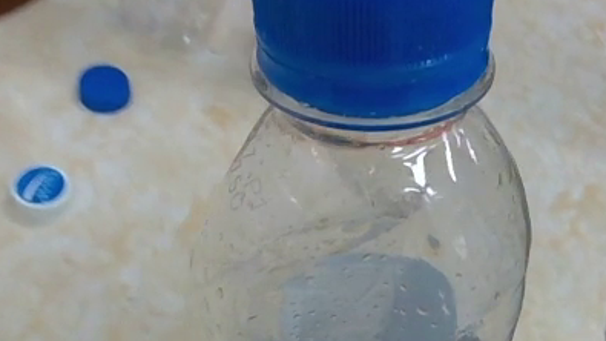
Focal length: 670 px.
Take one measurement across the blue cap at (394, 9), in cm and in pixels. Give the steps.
Physical size: about 2.8 cm
Edge pixels: (253, 9), (491, 9)
Size in pixels = 491 - 253 = 238 px
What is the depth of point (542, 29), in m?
0.554
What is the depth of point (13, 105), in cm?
38.7
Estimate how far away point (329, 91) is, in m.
0.076
